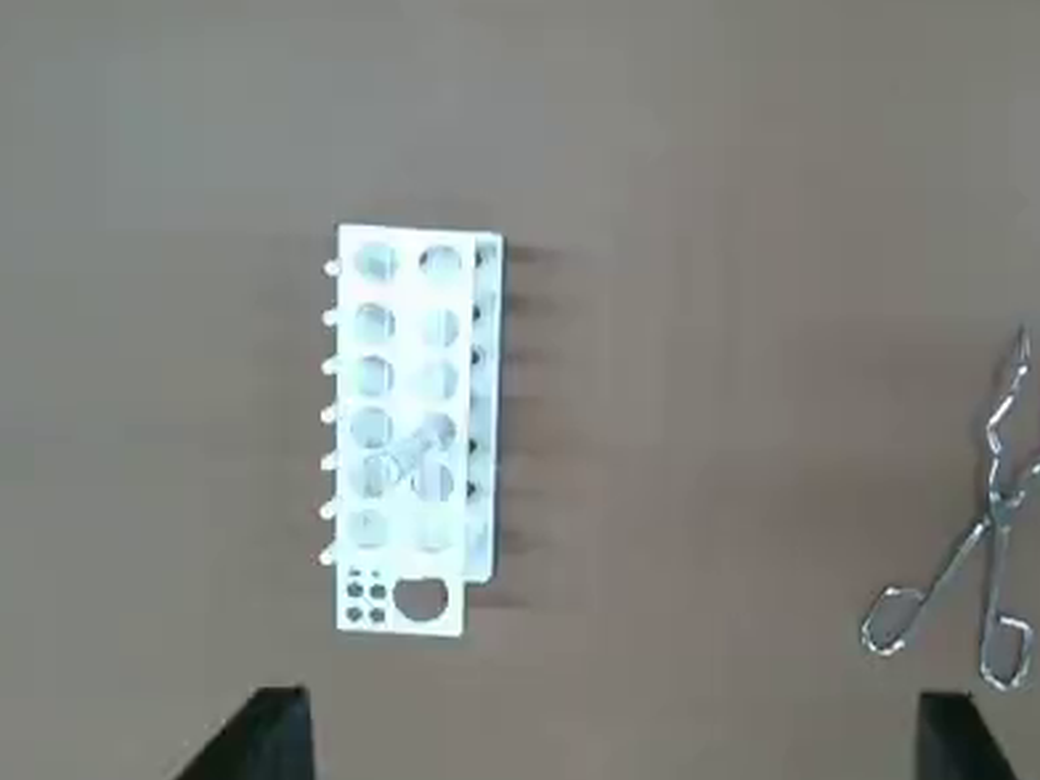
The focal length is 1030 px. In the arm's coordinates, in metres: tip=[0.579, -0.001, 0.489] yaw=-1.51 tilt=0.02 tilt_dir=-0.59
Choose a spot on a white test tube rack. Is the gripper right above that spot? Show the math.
White test tube rack: at (415, 428)
Where the gripper would land: (665, 368)
Offset right in the image ≈ -0.133 m
Offset up in the image ≈ -0.022 m
Image right, in the arm's axes = (cos(yaw), sin(yaw)) = (cos(-1.51), sin(-1.51)) = (0.061, -0.998)
Image up, in the arm's axes = (-sin(yaw), cos(yaw)) = (0.998, 0.061)
Move = offset right × image right + offset up × image up = -0.133 × (0.061, -0.998) + (-0.022) × (0.998, 0.061) = (-0.030, 0.131) m
Target = tip + move = (0.579, -0.001) + (-0.030, 0.131) = (0.549, 0.130) m
Distance to move = √((-0.030)² + 0.131²) = 0.134 m
Lined up (within 0.02 m)? 0.134 ≥ 0.02, so no
